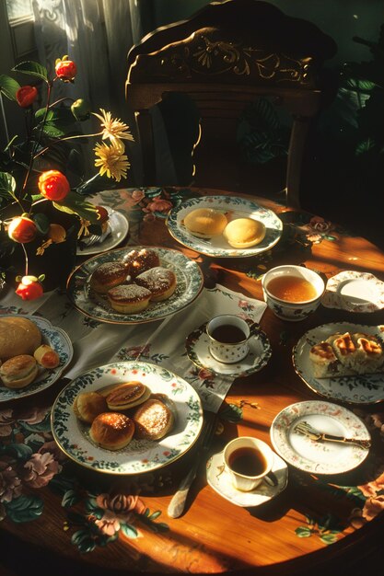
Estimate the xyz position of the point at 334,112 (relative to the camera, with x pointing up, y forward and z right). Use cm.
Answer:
(85, 287, 69)

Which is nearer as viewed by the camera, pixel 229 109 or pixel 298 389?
pixel 298 389

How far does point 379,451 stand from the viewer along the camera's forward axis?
39.5 inches

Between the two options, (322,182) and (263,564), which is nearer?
(263,564)

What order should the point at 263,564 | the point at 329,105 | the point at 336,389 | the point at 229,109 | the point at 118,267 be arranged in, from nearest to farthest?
the point at 263,564, the point at 336,389, the point at 118,267, the point at 229,109, the point at 329,105

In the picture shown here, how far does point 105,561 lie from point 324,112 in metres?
2.51

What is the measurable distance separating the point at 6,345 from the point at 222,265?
0.58 meters

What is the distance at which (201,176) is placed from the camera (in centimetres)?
195

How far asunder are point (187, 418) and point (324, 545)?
302 mm

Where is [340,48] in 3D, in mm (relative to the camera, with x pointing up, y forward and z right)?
(1092, 2691, 675)

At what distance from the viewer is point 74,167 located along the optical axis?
1.39 m

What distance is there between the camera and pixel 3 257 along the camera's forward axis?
4.00ft

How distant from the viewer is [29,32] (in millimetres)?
2285

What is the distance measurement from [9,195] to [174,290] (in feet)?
1.35

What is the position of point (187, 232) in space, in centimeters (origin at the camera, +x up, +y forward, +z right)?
(15, 155, -1)

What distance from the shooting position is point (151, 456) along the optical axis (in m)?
0.97

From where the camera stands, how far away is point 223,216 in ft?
5.11

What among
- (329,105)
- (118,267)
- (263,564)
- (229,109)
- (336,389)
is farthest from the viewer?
(329,105)

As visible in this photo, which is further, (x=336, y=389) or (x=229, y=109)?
(x=229, y=109)

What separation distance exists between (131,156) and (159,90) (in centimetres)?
104

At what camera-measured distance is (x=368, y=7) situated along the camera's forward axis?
2566mm

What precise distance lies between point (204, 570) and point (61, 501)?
252 millimetres

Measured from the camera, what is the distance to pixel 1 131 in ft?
7.37
